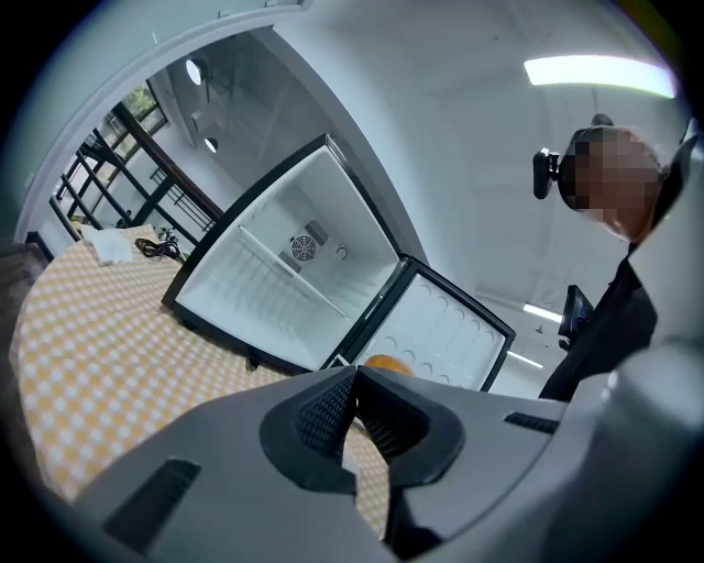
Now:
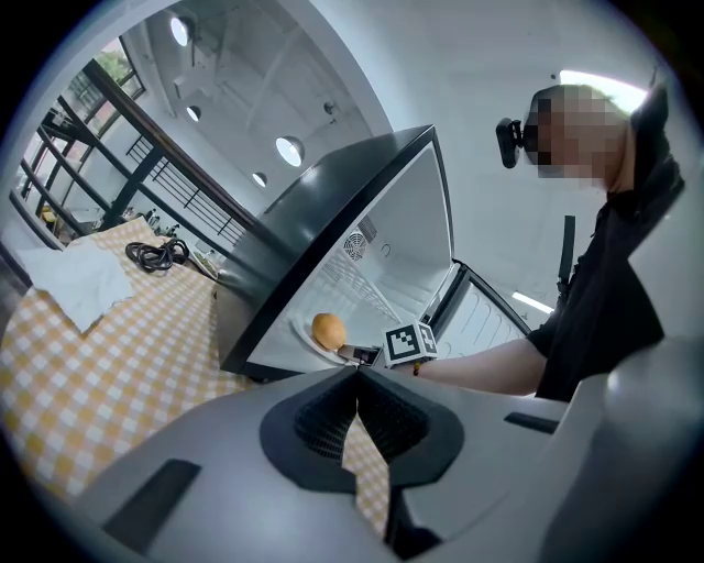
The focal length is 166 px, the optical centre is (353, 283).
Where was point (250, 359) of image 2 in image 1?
[178, 299]
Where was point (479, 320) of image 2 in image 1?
[434, 313]
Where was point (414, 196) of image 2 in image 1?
[337, 196]
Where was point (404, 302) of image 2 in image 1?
[351, 298]
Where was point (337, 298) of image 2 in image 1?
[292, 295]
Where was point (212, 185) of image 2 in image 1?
[215, 209]
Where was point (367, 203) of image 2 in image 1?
[253, 199]
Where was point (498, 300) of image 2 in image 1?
[461, 295]
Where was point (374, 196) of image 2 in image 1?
[259, 193]
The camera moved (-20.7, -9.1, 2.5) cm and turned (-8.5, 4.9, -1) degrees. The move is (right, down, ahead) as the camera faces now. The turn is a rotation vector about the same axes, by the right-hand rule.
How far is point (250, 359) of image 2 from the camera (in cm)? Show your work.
Match in image 1: (178, 299)
Lens distortion: too large to triangulate
Depth by eye ≈ 15.9 cm
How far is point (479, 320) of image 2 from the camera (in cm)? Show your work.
Match in image 1: (434, 313)
Lens distortion: too large to triangulate
Depth by eye ≈ 43.8 cm
